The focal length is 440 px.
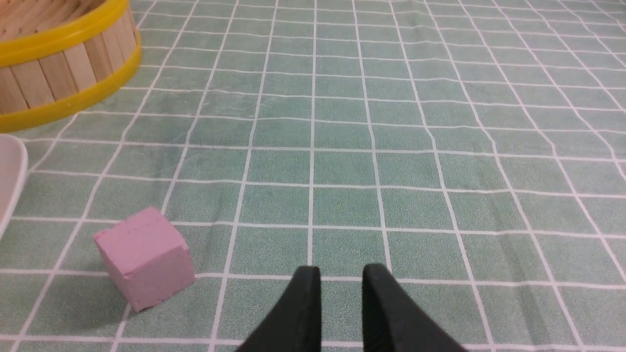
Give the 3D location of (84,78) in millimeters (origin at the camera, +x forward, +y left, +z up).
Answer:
(373, 199, 88)

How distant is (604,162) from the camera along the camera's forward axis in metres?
0.360

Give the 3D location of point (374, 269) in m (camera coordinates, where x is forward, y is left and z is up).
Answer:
(0.111, -0.013, -0.021)

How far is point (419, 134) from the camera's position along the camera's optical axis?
379 mm

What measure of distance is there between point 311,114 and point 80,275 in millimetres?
221

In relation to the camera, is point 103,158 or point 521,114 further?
point 521,114

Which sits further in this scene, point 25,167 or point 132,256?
point 25,167

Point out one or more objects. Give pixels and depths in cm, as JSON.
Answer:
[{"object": "pink cube", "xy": [144, 256], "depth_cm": 22.7}]

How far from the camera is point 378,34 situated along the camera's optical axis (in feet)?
1.703

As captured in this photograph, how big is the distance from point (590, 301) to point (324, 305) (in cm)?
15.7

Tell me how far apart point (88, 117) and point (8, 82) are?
0.201 feet

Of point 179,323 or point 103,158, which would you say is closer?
point 179,323

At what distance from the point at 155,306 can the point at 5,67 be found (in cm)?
22.2

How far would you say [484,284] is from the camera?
0.270 m

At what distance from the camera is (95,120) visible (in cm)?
37.4

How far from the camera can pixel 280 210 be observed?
30.8 cm

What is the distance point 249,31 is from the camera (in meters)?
0.513

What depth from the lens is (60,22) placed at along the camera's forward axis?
44.1cm
